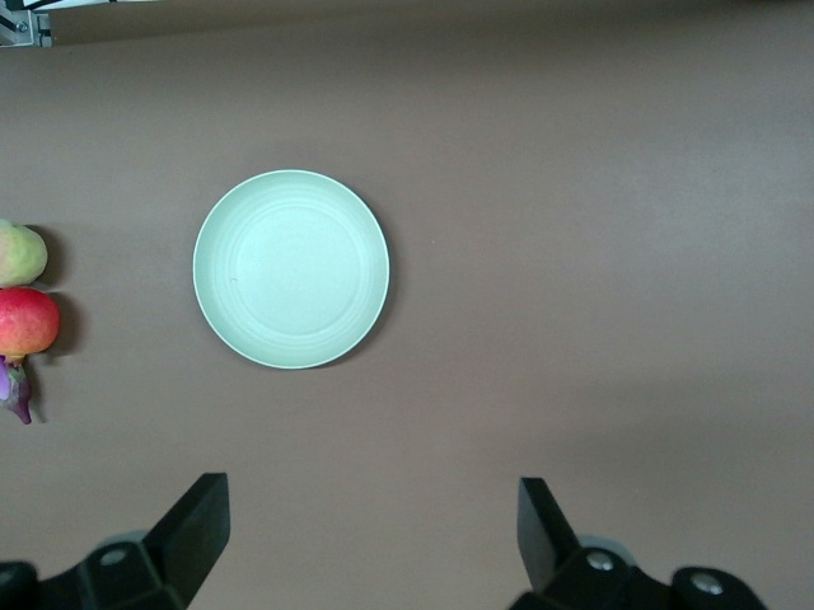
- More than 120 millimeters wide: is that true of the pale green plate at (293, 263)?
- yes
